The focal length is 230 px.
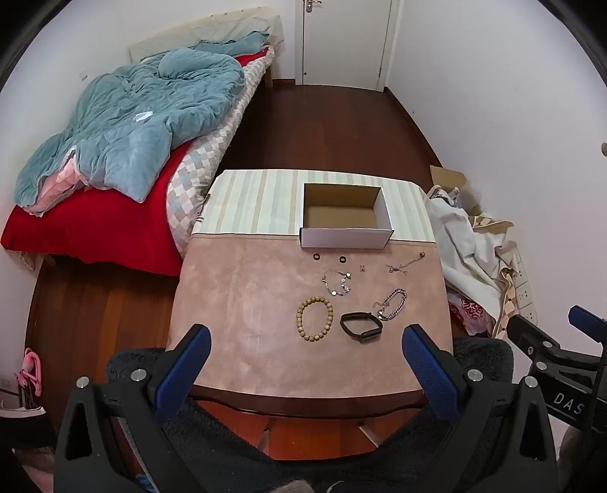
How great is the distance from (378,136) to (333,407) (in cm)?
168.8

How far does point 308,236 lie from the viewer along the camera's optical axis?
0.451 meters

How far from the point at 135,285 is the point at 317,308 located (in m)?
0.944

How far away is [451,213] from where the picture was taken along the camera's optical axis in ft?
2.664

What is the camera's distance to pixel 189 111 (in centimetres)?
56.0

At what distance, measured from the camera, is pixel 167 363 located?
0.238 ft

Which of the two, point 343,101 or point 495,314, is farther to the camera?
point 343,101

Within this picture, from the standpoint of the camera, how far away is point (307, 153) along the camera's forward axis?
133.1 centimetres

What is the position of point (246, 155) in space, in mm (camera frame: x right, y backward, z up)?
(-369, -1314, 632)

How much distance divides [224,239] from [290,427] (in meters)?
0.669

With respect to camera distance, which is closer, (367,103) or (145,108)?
(145,108)

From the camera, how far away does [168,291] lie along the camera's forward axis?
0.883 m

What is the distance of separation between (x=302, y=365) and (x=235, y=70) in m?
1.262

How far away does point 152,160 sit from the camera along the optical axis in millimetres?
472

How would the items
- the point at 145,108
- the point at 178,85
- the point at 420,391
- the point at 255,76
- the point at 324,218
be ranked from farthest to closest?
the point at 255,76, the point at 178,85, the point at 145,108, the point at 324,218, the point at 420,391

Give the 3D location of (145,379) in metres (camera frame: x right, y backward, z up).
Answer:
(-0.058, -0.061, -0.044)

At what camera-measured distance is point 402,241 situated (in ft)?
1.654

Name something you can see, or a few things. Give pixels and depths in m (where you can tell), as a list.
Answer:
- small earring [362, 268]: 0.465 m
- thin chain [403, 267]
- black band [360, 327]
- charm bracelet [337, 283]
- pink suede mat [247, 296]: 0.434 m
- wooden bead bracelet [315, 319]
